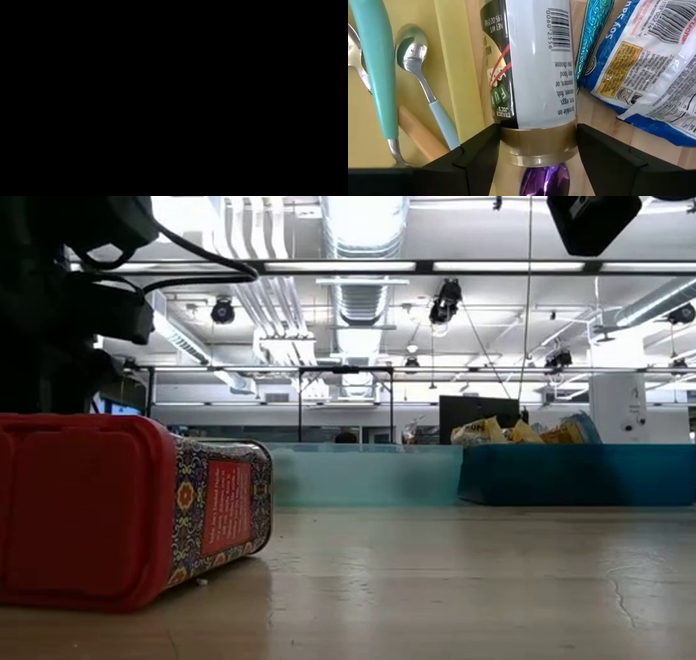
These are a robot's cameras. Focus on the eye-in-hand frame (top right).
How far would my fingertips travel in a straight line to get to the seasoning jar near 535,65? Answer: ~4.1 cm.
